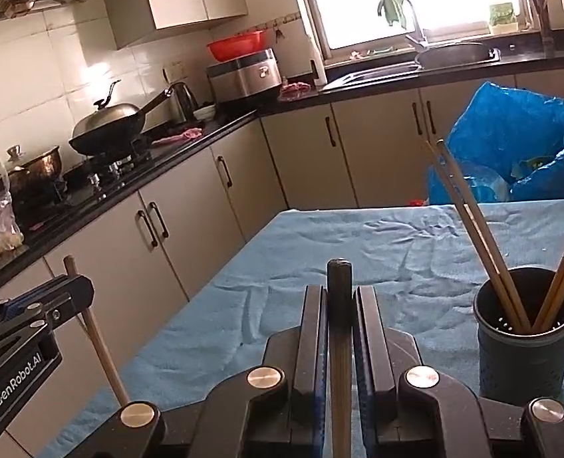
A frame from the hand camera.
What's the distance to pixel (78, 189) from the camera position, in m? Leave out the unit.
1.32
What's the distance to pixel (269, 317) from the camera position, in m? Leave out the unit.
0.51
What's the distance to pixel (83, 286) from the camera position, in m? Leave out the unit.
0.21
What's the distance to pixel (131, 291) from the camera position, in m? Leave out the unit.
1.21
